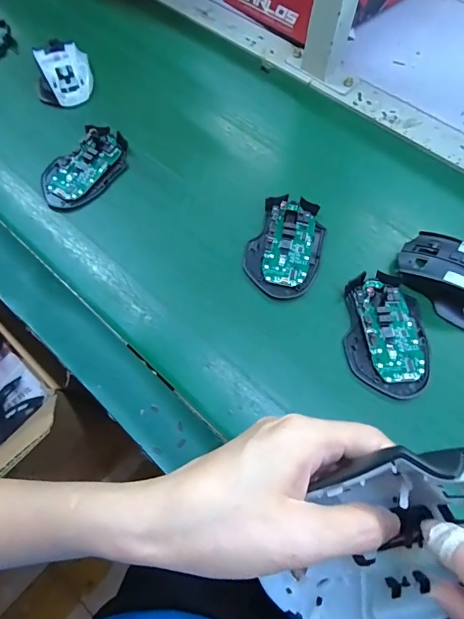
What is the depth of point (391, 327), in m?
0.351
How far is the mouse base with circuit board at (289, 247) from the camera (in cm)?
40.4
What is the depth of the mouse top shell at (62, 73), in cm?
50.5
